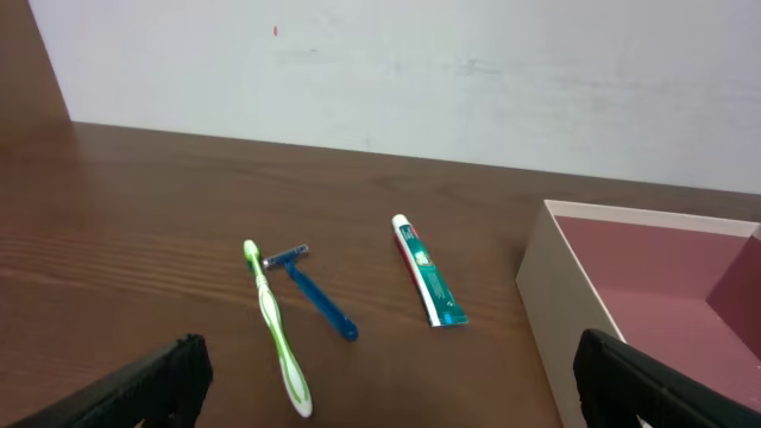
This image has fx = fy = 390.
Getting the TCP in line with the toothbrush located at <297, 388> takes 0.055 m left and 0.140 m down.
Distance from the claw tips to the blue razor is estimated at 0.292 m.
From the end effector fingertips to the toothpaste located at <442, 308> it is 0.239 m.
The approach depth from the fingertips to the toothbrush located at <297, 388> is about 0.105 m.
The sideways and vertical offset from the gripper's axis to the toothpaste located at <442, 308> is 0.050 m right and 0.141 m down.
